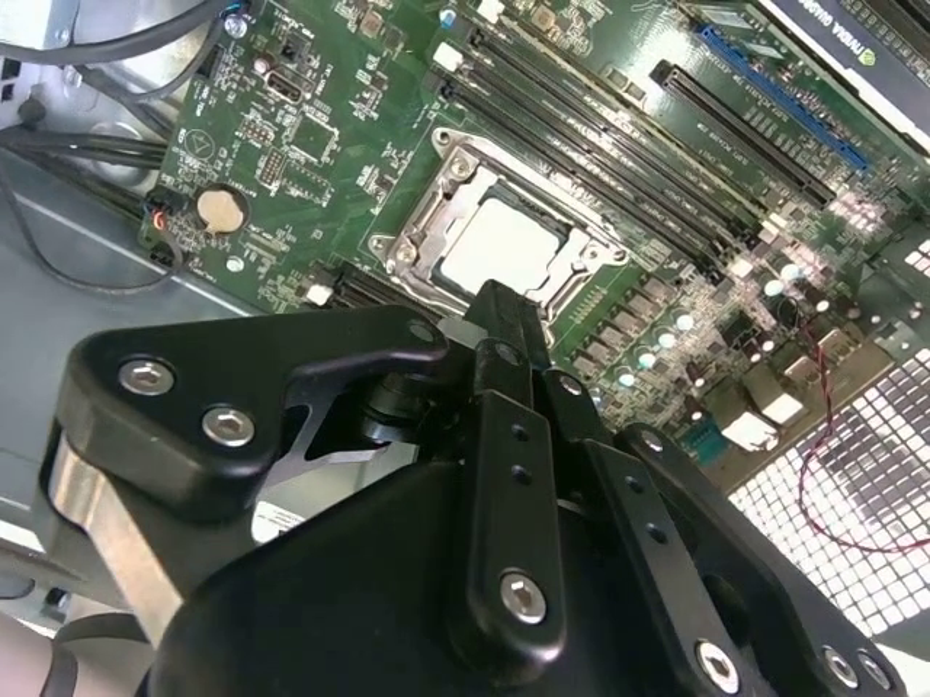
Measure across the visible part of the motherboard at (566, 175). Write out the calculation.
Real size ≈ 29.7 cm
Edges: (211, 59), (862, 273)
Size in pixels = √((862 - 211)² + (273 - 59)²) = 685 px
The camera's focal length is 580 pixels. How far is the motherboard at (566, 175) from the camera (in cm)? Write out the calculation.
Distance = focal length · real size / size in pixels = 580 · 29.7 / 685 = 25.1 cm
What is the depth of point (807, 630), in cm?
8.0
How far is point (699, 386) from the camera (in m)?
0.300
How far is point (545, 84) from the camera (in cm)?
22.3
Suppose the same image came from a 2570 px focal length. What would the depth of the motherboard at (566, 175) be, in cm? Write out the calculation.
Distance = focal length · real size / size in pixels = 2570 · 29.7 / 685 = 111.4 cm
